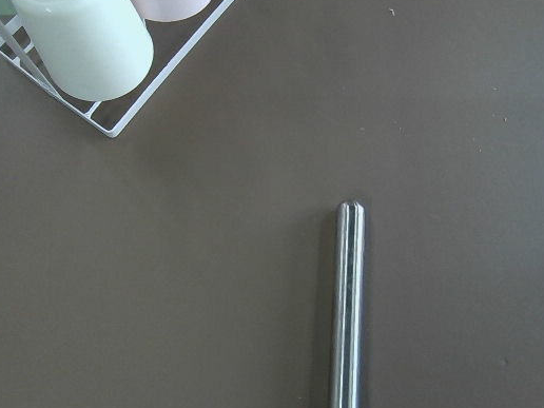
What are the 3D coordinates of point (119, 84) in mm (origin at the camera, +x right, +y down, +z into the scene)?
(-104, -81, 334)

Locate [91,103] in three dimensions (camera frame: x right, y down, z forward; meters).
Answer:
(-0.157, -0.087, 0.427)

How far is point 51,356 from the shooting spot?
38.6cm

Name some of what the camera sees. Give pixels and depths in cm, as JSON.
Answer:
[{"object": "steel muddler", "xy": [345, 310], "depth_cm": 40.0}]

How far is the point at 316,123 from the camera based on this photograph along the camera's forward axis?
44.5cm

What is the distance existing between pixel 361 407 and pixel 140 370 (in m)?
0.181

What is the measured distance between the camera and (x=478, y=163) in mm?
452

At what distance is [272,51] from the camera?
0.455m

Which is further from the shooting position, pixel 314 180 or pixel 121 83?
pixel 314 180

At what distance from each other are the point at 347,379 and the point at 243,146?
21.4 centimetres

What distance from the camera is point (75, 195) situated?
0.413m

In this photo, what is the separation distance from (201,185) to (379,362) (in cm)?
21.2

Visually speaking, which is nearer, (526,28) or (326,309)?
(326,309)

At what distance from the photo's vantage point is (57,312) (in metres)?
0.393

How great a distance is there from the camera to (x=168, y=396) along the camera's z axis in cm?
38.8

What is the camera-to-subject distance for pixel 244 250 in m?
0.417

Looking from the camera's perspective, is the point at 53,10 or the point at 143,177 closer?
the point at 53,10

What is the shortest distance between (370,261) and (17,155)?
0.314 meters
